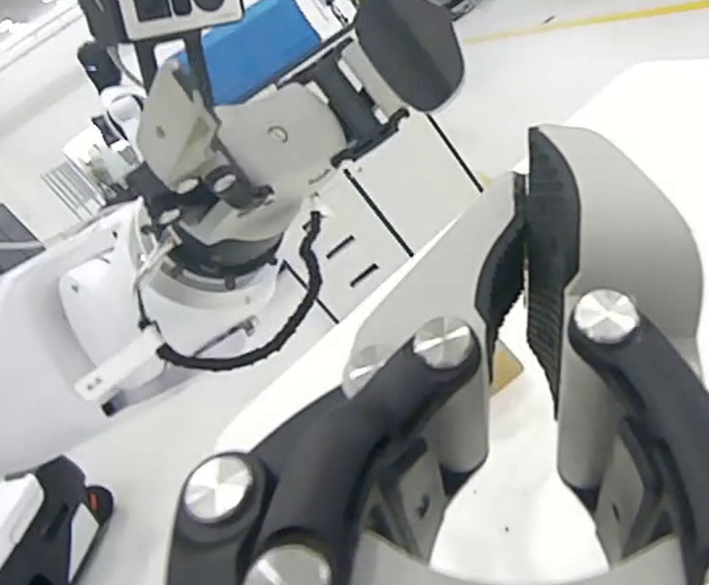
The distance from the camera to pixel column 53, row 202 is 690.9 centimetres.
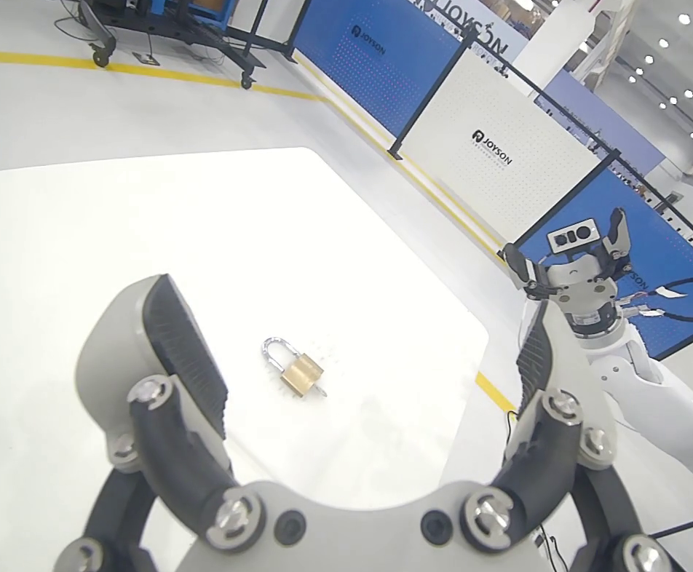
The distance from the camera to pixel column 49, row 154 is 127.4 centimetres.
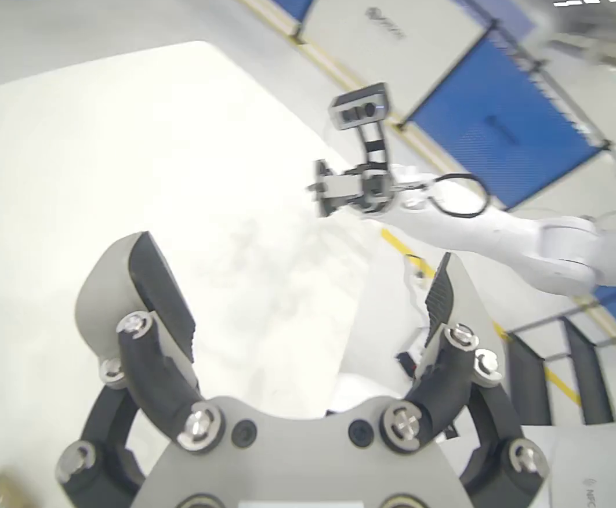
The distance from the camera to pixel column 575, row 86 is 233.8 centimetres.
